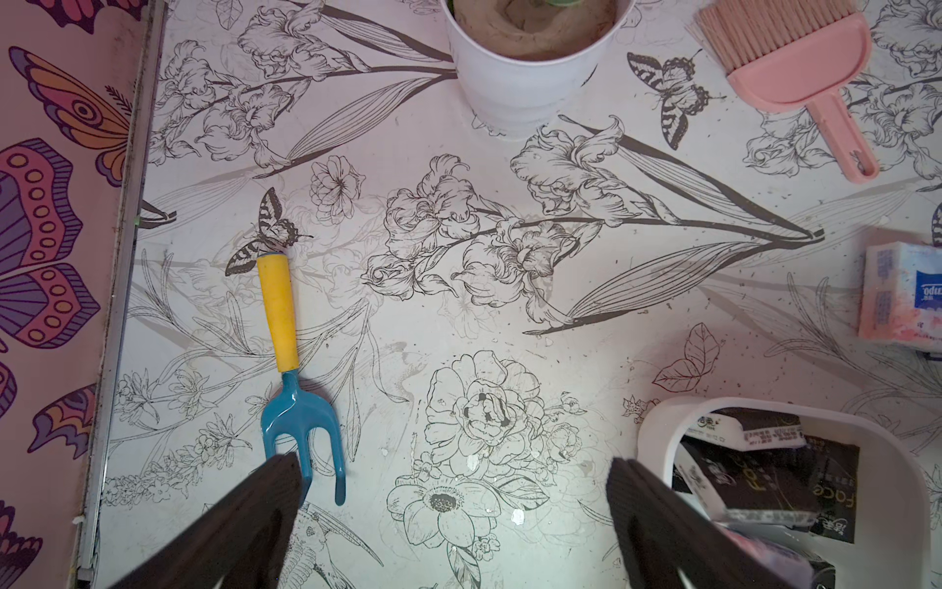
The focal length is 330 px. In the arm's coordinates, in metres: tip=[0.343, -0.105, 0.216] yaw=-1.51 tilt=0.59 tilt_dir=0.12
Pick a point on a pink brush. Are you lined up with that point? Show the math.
Pink brush: pixel (790, 47)
Going straight down, the gripper lands at: (469, 378)
Error right in the image ≈ 0.295 m
Error up in the image ≈ 0.276 m
Image right, in the arm's axes = (cos(yaw), sin(yaw)) = (cos(-1.51), sin(-1.51)) = (0.061, -0.998)
Image up, in the arm's axes = (-sin(yaw), cos(yaw)) = (0.998, 0.061)
Move = error right × image right + error up × image up = 0.295 × (0.061, -0.998) + 0.276 × (0.998, 0.061) = (0.293, -0.278) m
Goal = tip + move = (0.343, -0.105) + (0.293, -0.278) = (0.636, -0.383) m
Length of the move = √(0.293² + (-0.278)²) = 0.404 m
Lined up (within 0.02 m)? 0.404 ≥ 0.02, so no
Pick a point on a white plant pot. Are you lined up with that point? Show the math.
White plant pot: pixel (515, 91)
Going straight down, the gripper lands at: (469, 378)
Error right in the image ≈ 0.036 m
Error up in the image ≈ 0.195 m
Image right, in the arm's axes = (cos(yaw), sin(yaw)) = (cos(-1.51), sin(-1.51)) = (0.061, -0.998)
Image up, in the arm's axes = (-sin(yaw), cos(yaw)) = (0.998, 0.061)
Move = error right × image right + error up × image up = 0.036 × (0.061, -0.998) + 0.195 × (0.998, 0.061) = (0.197, -0.024) m
Goal = tip + move = (0.343, -0.105) + (0.197, -0.024) = (0.540, -0.129) m
Length of the move = √(0.197² + (-0.024)²) = 0.198 m
Lined up (within 0.02 m)? 0.198 ≥ 0.02, so no
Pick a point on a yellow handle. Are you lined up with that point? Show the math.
Yellow handle: pixel (273, 262)
Going straight down, the gripper lands at: (469, 378)
Error right in the image ≈ -0.176 m
Error up in the image ≈ 0.099 m
Image right, in the arm's axes = (cos(yaw), sin(yaw)) = (cos(-1.51), sin(-1.51)) = (0.061, -0.998)
Image up, in the arm's axes = (-sin(yaw), cos(yaw)) = (0.998, 0.061)
Move = error right × image right + error up × image up = -0.176 × (0.061, -0.998) + 0.099 × (0.998, 0.061) = (0.088, 0.182) m
Goal = tip + move = (0.343, -0.105) + (0.088, 0.182) = (0.431, 0.077) m
Length of the move = √(0.088² + 0.182²) = 0.202 m
Lined up (within 0.02 m)? 0.202 ≥ 0.02, so no
